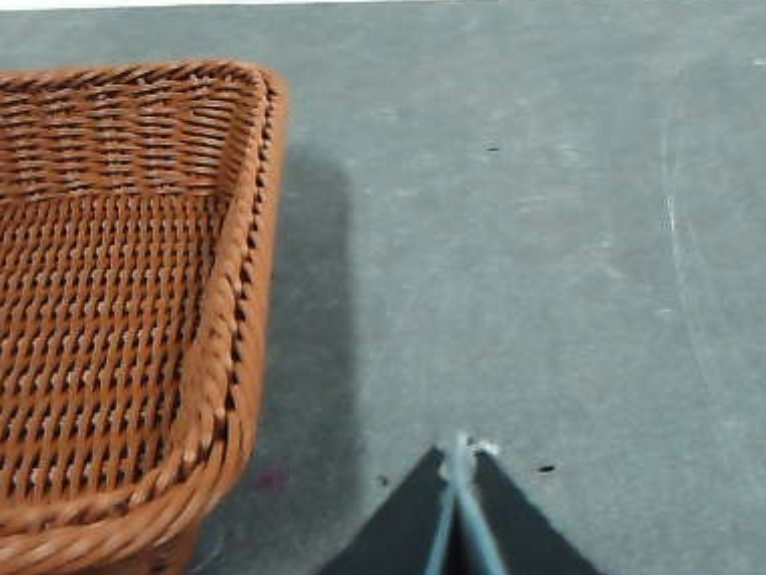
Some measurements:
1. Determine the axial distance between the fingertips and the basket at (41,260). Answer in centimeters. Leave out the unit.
23.8
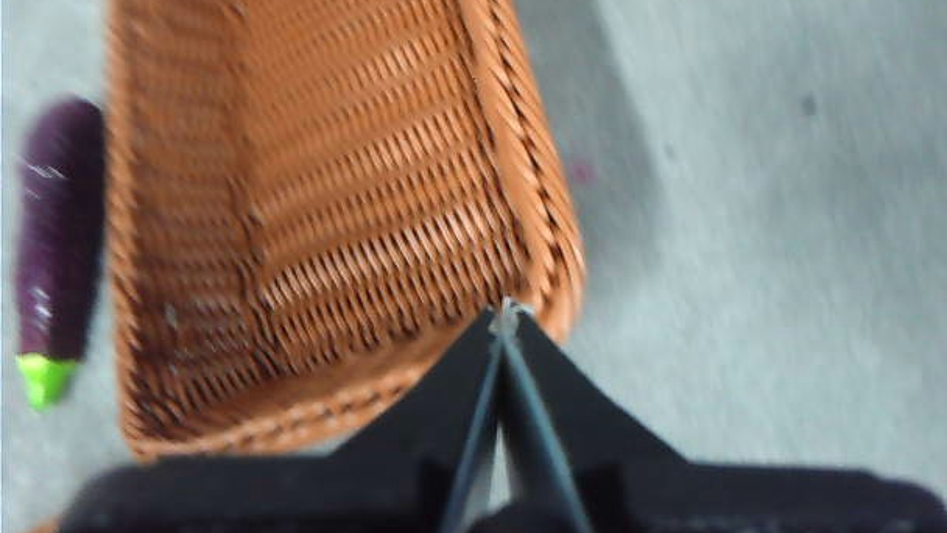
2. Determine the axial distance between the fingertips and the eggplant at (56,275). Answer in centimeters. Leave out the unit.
19.9
